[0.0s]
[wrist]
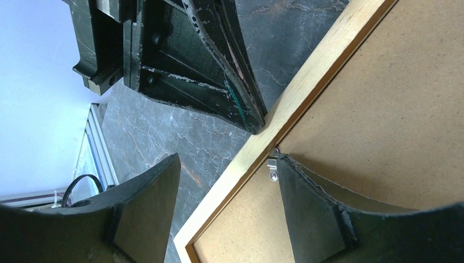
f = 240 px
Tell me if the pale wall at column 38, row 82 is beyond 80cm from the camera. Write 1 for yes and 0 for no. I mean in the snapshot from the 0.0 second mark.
0
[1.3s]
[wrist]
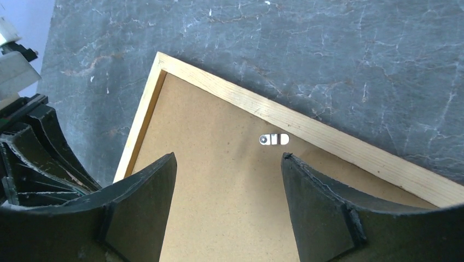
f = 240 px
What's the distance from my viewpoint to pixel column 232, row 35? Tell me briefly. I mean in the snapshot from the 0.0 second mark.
11.9cm or so.
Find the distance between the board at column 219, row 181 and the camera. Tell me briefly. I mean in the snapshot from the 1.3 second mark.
Depth: 19.8cm.
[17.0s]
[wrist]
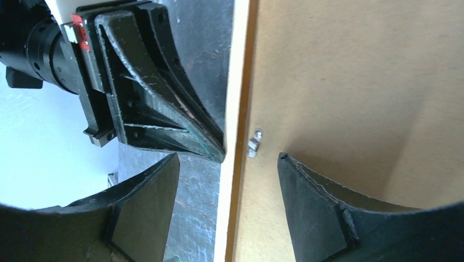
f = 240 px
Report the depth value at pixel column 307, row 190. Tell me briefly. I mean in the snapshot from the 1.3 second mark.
Maybe 9.9cm.
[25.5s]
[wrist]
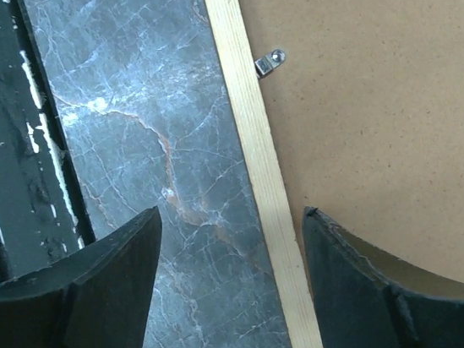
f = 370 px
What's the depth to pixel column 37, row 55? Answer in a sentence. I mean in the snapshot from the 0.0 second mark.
The camera is 41.1cm from pixel column 37, row 55.
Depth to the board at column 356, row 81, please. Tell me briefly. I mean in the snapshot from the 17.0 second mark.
Approximately 11.6cm.
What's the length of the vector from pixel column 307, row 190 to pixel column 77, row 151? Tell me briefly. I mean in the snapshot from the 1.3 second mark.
Just about 35.8cm.
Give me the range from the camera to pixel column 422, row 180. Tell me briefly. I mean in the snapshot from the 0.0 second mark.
Depth: 10.3cm.
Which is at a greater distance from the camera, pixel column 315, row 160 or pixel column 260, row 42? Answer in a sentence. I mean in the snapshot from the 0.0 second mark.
Pixel column 260, row 42 is further away.
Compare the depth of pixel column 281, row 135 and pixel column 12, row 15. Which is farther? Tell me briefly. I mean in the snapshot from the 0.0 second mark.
pixel column 12, row 15
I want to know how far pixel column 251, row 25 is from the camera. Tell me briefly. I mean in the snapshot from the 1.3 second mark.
Depth: 20.0cm.
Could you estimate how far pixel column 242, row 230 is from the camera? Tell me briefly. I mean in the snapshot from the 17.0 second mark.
Estimated at 19.3cm.
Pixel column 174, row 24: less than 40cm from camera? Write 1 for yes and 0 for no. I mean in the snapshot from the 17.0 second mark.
1
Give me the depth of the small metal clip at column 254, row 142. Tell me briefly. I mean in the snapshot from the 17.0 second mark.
17.3cm.
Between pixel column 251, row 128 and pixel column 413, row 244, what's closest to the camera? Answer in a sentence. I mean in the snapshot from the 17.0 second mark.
It's pixel column 413, row 244.
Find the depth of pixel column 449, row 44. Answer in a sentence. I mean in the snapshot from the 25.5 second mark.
The depth is 18.1cm.
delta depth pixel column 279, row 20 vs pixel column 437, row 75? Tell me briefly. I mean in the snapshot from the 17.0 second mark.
By about 5.4cm.
